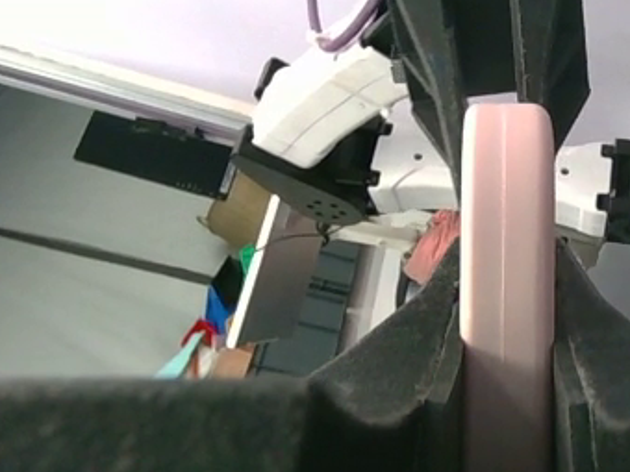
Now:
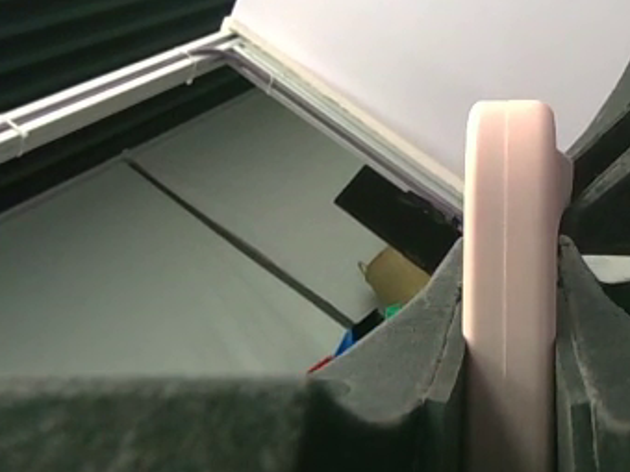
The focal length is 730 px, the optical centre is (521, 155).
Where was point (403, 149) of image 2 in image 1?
[113, 76]
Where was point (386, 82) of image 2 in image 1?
[61, 9]
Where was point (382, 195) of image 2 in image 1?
[120, 133]
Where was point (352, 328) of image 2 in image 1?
[212, 283]
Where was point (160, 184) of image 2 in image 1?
out of view
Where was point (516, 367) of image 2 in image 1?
moved
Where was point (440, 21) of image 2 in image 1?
out of view
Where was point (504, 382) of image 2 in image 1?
moved
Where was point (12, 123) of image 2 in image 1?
out of view
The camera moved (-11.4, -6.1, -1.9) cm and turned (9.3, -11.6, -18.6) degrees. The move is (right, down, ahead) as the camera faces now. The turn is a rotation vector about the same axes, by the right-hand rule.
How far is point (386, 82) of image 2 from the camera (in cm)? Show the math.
In image 1: (61, 9)
Lens distortion: too large to triangulate
Estimated depth: about 94.6 cm
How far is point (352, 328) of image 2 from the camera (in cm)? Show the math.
In image 1: (212, 283)
Lens distortion: small
Without the rotation = (212, 283) rotated by (-9.3, 11.6, 18.6) degrees = (324, 315)
Shift in x = 324 - 352 = -28 px
Pixels from centre = 324 - 521 = -197 px
Depth = (focal length * move right - pixels from centre * move ahead) / shift = (730 * (-11.4) - (-197) * (-1.9)) / (-28) = (-8322 - 374.3) / (-28) = -8696.3 / (-28) = 310.6 cm
